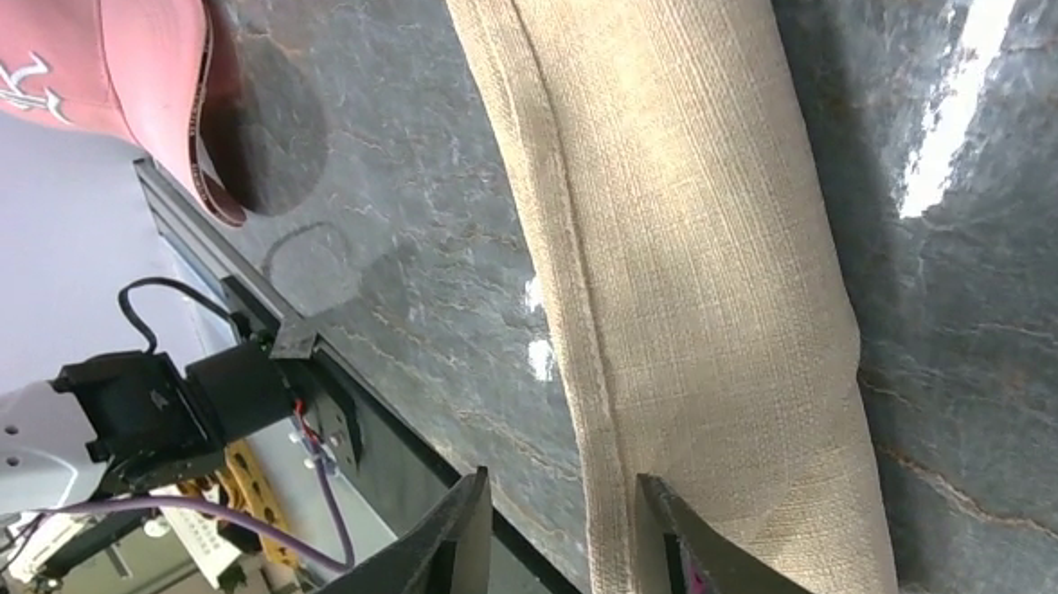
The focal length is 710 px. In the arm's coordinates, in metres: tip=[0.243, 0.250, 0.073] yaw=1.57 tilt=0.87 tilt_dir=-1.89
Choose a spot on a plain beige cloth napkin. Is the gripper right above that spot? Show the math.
Plain beige cloth napkin: at (634, 76)
Where the gripper would land: (609, 461)
Error right in the image ≈ -0.020 m (as if seen from straight overhead; perspective puts the point's pixel right of the landing spot)
Error up in the image ≈ 0.073 m
Image right, in the arm's axes = (cos(yaw), sin(yaw)) = (cos(1.57), sin(1.57)) = (0.001, 1.000)
Image up, in the arm's axes = (-sin(yaw), cos(yaw)) = (-1.000, 0.001)
Move = error right × image right + error up × image up = -0.020 × (0.001, 1.000) + 0.073 × (-1.000, 0.001) = (-0.073, -0.020) m
New position = tip + move = (0.243, 0.250) + (-0.073, -0.020) = (0.170, 0.230) m
Length of the move = √((-0.073)² + (-0.020)²) = 0.076 m
Lined up (within 0.02 m)? 0.076 ≥ 0.02, so no
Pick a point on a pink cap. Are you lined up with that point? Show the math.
Pink cap: at (105, 38)
Where the gripper would land: (609, 461)
Error right in the image ≈ -0.381 m
Error up in the image ≈ 0.043 m
Image right, in the arm's axes = (cos(yaw), sin(yaw)) = (cos(1.57), sin(1.57)) = (0.001, 1.000)
Image up, in the arm's axes = (-sin(yaw), cos(yaw)) = (-1.000, 0.001)
Move = error right × image right + error up × image up = -0.381 × (0.001, 1.000) + 0.043 × (-1.000, 0.001) = (-0.043, -0.381) m
New position = tip + move = (0.243, 0.250) + (-0.043, -0.381) = (0.200, -0.131) m
Length of the move = √((-0.043)² + (-0.381)²) = 0.383 m
Lined up (within 0.02 m)? 0.383 ≥ 0.02, so no
